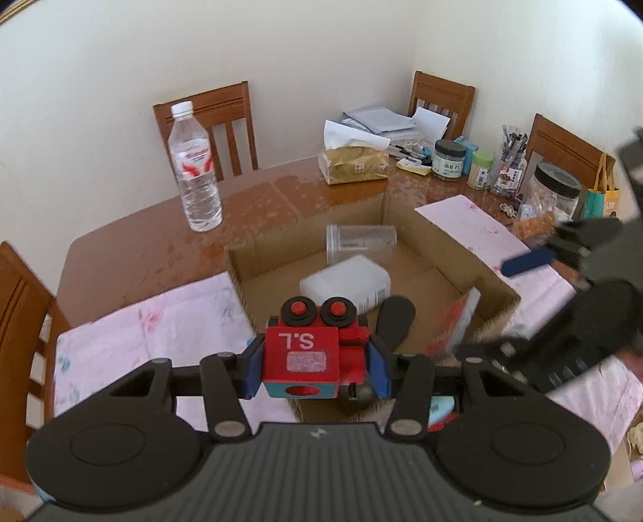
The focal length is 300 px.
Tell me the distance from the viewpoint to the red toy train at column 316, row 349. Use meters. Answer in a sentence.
The depth of the red toy train at column 316, row 349 is 0.131 metres.
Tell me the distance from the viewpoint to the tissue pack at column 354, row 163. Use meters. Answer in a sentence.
The tissue pack at column 354, row 163 is at a depth of 0.562 metres.
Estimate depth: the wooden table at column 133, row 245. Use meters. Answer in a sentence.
From the lens, the wooden table at column 133, row 245 is about 0.477 metres away.
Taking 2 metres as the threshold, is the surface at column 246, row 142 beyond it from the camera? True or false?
False
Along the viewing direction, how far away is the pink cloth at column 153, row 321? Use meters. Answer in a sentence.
From the viewpoint of this photo, the pink cloth at column 153, row 321 is 0.347 metres away.
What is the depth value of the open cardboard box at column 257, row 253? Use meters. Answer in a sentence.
The camera depth at the open cardboard box at column 257, row 253 is 0.372 metres.
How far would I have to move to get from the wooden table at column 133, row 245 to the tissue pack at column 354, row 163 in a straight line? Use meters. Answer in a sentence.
The tissue pack at column 354, row 163 lies at a distance from the wooden table at column 133, row 245 of about 0.453 metres.
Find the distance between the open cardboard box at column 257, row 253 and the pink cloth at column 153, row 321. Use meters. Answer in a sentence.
The vector from the open cardboard box at column 257, row 253 to the pink cloth at column 153, row 321 has a length of 0.168 metres.
